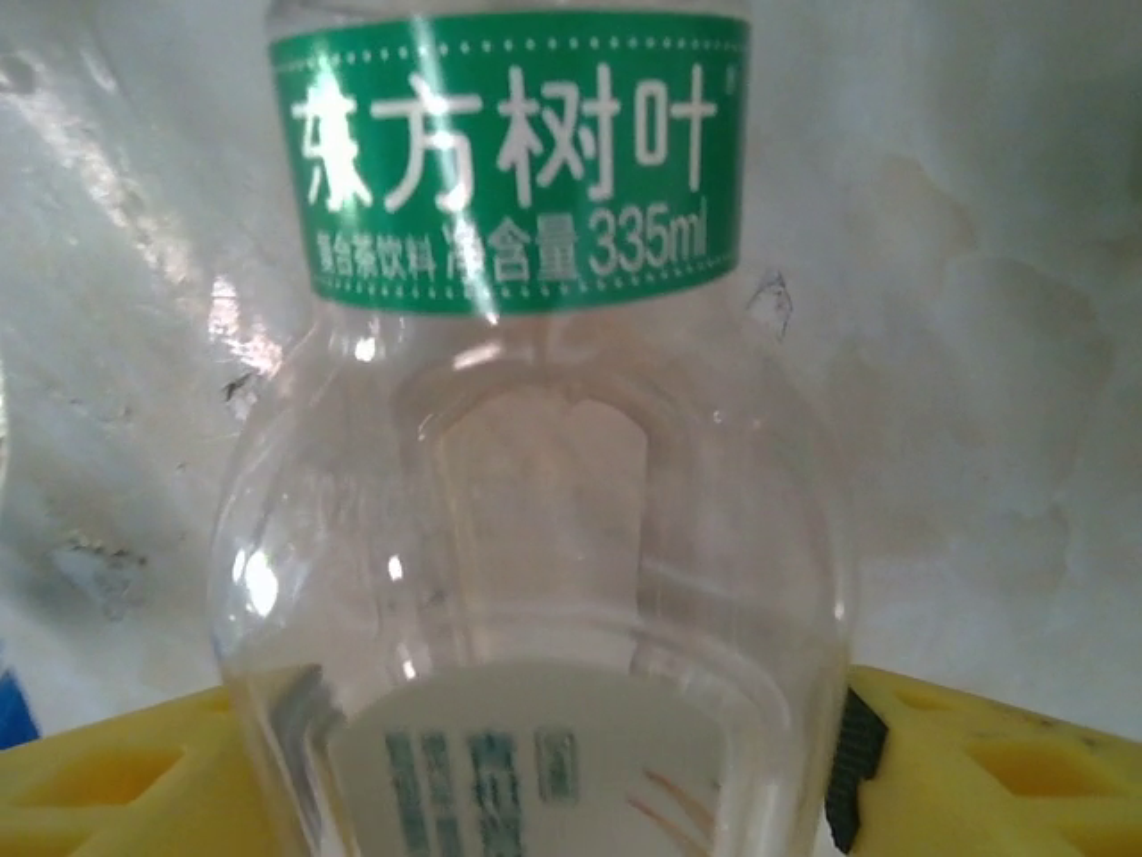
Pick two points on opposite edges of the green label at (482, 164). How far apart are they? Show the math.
Physical size ≈ 5.5 cm
Edge pixels: (292, 172), (742, 154)
Size in pixels = √((742 − 292)² + (172 − 154)²) = 450 px
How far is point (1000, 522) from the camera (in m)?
0.121
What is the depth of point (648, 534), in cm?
11.3
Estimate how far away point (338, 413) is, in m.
0.103
